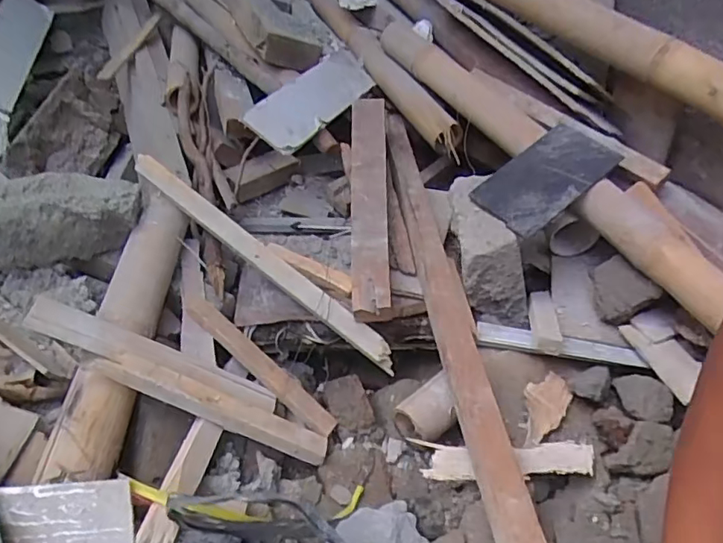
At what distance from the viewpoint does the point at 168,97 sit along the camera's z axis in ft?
3.452

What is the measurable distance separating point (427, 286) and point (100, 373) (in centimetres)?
41.6

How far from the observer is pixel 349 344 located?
0.782 metres

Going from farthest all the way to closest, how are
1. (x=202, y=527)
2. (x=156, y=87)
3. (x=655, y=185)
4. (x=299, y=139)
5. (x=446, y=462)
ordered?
(x=156, y=87) > (x=299, y=139) > (x=655, y=185) > (x=446, y=462) > (x=202, y=527)

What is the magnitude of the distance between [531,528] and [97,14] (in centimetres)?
179.6

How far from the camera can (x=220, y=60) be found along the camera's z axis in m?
1.160

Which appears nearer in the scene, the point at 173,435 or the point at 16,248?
the point at 173,435

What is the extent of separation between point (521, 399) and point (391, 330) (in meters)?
0.200

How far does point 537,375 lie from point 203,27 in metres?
1.013

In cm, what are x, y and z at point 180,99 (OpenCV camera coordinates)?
(-34.1, -32.3, 104.7)

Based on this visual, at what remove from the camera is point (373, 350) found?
75.2cm

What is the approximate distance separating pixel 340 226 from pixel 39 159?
63.1 cm

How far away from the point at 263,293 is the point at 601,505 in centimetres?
50.4

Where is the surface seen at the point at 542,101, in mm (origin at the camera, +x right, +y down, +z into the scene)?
(290, -272, 895)

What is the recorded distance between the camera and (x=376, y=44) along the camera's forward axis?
114.9cm

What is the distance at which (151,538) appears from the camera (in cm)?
52.7

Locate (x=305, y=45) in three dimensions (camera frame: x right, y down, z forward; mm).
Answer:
(-110, -440, 1088)

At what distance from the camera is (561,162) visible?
2.575 feet

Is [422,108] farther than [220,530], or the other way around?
[422,108]

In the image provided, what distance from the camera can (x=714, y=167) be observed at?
0.838m

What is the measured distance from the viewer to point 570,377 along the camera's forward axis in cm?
73.1

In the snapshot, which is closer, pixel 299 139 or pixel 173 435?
pixel 173 435

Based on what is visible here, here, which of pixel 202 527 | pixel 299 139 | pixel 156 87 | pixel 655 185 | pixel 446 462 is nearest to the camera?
pixel 202 527
